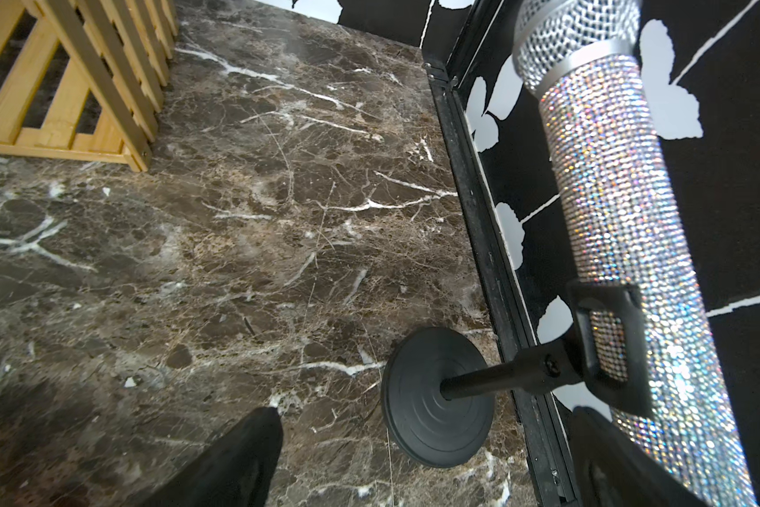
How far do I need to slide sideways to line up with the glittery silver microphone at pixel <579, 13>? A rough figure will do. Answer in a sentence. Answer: The left-right offset of the glittery silver microphone at pixel <579, 13> with respect to the end effector is 6 cm right.
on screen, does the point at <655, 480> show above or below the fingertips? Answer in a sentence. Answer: The point at <655, 480> appears below the fingertips in the photo.
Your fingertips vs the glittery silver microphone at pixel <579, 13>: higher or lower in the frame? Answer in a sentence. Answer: In the frame, the fingertips appear lower than the glittery silver microphone at pixel <579, 13>.
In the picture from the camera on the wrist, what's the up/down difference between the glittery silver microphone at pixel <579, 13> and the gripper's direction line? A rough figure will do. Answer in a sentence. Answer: The gripper's vertical error to the glittery silver microphone at pixel <579, 13>, expressed in its own frame, is 11 cm up.
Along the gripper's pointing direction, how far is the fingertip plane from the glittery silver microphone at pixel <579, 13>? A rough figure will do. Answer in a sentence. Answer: The forward distance from the fingertips along the gripper's axis to the glittery silver microphone at pixel <579, 13> is 8 cm.
